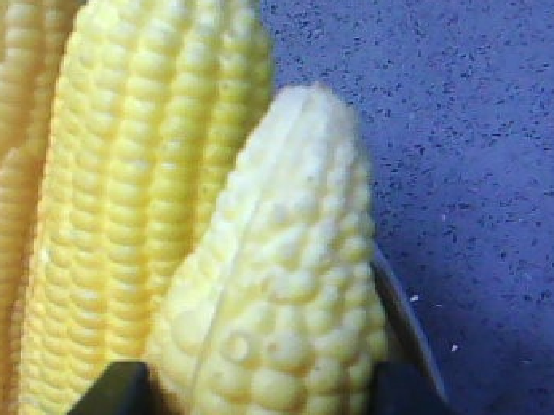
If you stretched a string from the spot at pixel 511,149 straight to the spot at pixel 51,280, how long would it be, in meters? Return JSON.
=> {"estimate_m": 0.227}
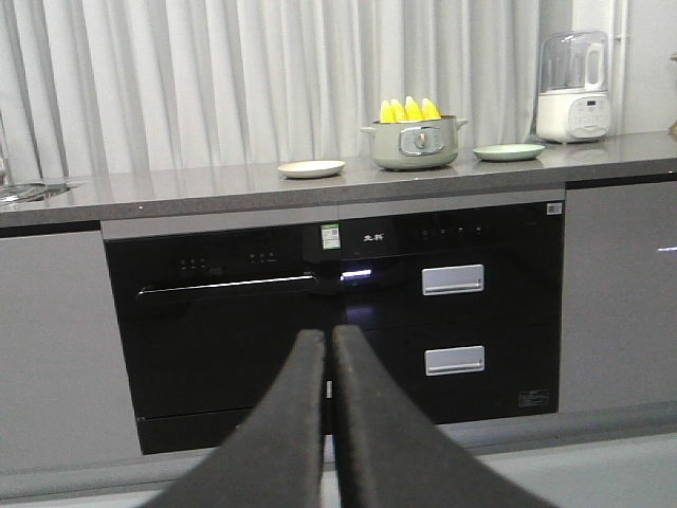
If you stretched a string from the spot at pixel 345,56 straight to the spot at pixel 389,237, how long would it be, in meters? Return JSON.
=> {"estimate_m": 0.802}
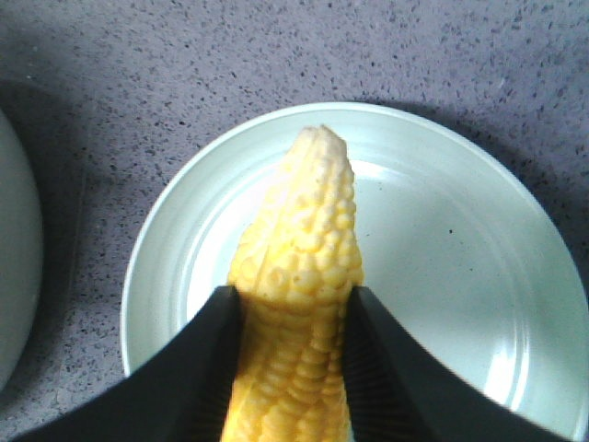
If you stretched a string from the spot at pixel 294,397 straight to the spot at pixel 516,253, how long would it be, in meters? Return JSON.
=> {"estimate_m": 0.113}
